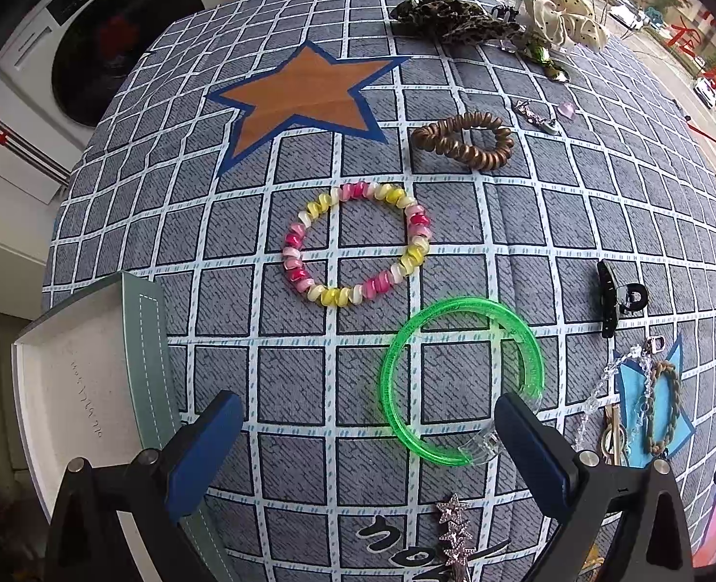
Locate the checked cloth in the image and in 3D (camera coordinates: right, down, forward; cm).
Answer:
(461, 247), at (5.2, -2.2, 14.4)

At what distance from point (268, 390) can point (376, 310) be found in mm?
66

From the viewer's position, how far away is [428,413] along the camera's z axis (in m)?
0.128

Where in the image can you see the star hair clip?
[454, 534]

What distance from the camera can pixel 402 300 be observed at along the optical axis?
0.141m

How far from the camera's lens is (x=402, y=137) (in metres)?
0.164

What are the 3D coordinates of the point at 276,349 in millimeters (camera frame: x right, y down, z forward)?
(-40, 28, 141)

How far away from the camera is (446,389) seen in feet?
0.427

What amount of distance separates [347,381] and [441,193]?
0.109 meters

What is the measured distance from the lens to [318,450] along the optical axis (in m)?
0.128

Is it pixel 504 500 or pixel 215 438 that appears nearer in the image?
pixel 215 438

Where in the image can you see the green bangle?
(461, 381)

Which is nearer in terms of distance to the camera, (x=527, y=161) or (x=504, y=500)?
(x=504, y=500)

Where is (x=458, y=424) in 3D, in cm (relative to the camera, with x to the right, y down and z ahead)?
(4.7, 6.2, 12.5)

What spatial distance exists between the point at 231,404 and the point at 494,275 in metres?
0.132

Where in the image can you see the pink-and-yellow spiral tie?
[357, 245]

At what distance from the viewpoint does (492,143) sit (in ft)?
0.522

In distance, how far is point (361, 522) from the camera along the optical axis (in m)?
0.117

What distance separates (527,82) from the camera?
0.569 ft

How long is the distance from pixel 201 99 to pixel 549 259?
28.5cm

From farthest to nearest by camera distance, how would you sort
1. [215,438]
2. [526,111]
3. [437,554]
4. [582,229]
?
[526,111], [582,229], [437,554], [215,438]

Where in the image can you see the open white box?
[67,378]
